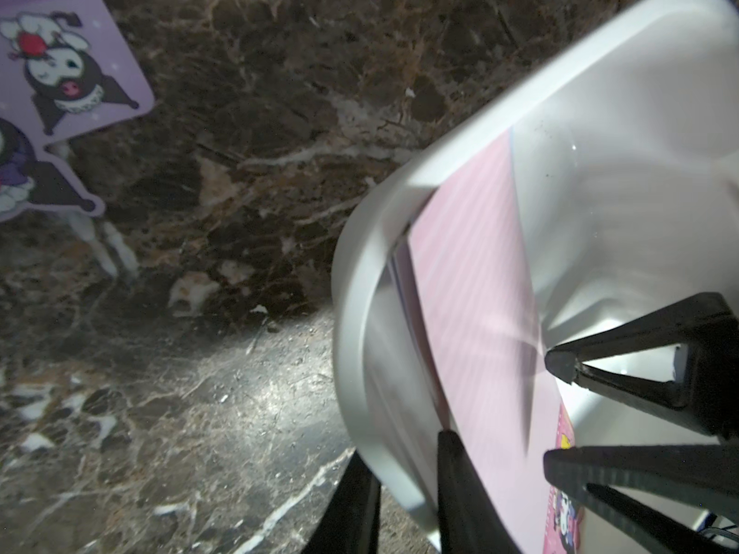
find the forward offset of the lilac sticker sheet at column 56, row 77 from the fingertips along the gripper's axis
3.5 centimetres
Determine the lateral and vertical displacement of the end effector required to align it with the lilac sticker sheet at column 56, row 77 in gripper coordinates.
Left by 9.4 centimetres, up by 9.4 centimetres
